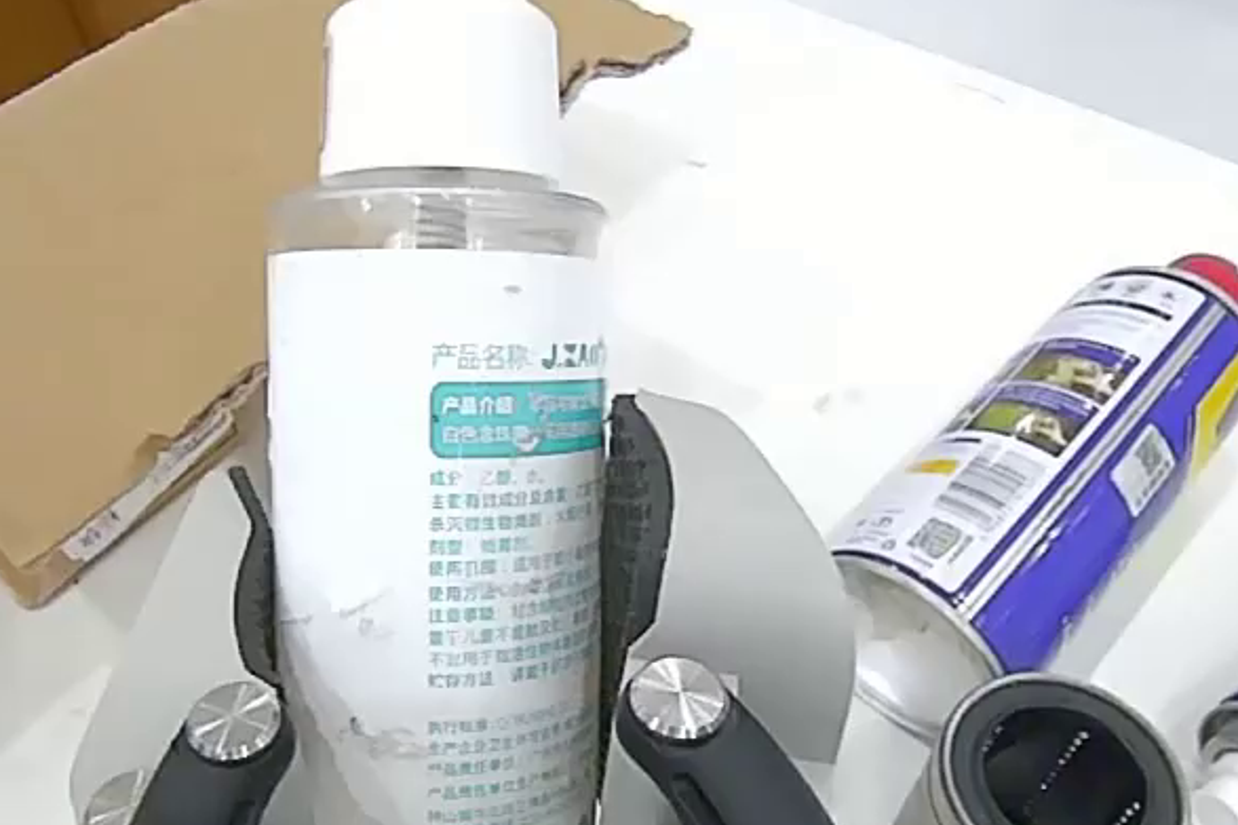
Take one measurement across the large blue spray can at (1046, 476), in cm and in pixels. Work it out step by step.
Physical span ~ 6.3 cm
Endpoints: (968, 399), (1128, 558)
Span in the image = sqrt((1128 - 968)**2 + (558 - 399)**2) = 226 px
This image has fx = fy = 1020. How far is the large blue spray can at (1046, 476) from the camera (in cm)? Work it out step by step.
Distance from the camera = focal length * physical span / span in the image = 1020 * 6.3 / 226 = 28.4 cm
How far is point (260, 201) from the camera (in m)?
0.253
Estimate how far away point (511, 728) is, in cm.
11.1
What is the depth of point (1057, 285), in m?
0.409
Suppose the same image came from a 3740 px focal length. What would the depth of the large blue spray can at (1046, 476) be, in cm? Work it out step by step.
Distance from the camera = focal length * physical span / span in the image = 3740 * 6.3 / 226 = 104.3 cm
